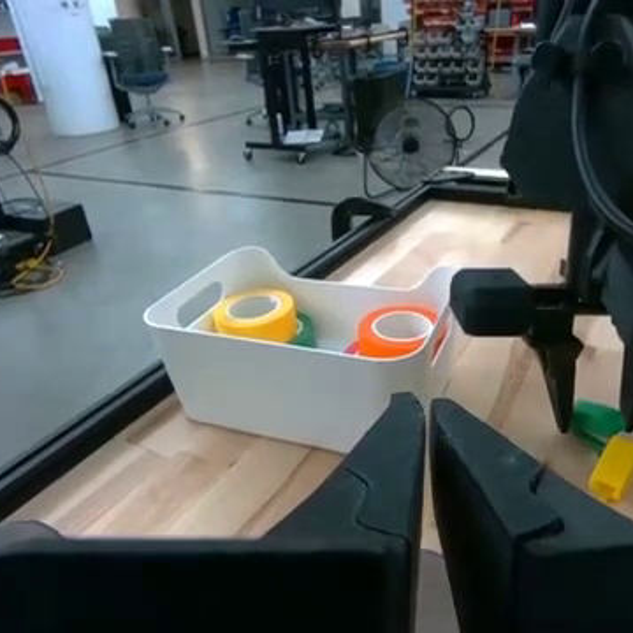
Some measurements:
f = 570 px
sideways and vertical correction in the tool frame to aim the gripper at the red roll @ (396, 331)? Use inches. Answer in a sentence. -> Aligning the claw with the red roll @ (396, 331) in gripper coordinates takes 0.2 in to the right and 3.5 in down.
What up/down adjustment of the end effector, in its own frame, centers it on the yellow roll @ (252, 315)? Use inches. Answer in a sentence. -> The up/down move of the end effector in its own frame that lines it up with the yellow roll @ (252, 315) is 3.6 in down.
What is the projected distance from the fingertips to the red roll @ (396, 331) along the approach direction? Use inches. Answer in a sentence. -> For the fingertips to be even with the red roll @ (396, 331), the arm must advance 11.1 in.
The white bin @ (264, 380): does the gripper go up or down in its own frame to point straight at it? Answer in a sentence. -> In the gripper frame, the vertical direction toward the white bin @ (264, 380) is down.
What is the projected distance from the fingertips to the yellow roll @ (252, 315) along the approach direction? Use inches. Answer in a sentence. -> For the fingertips to be even with the yellow roll @ (252, 315), the arm must advance 12.7 in.
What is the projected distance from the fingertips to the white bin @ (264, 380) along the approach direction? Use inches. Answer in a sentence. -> For the fingertips to be even with the white bin @ (264, 380), the arm must advance 8.7 in.
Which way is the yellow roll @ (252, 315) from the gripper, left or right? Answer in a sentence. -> With the gripper as reference, the yellow roll @ (252, 315) sits to the left.
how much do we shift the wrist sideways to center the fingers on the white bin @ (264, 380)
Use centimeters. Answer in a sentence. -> The side-to-side move that centers the gripper on the white bin @ (264, 380) is 7.8 cm to the left.
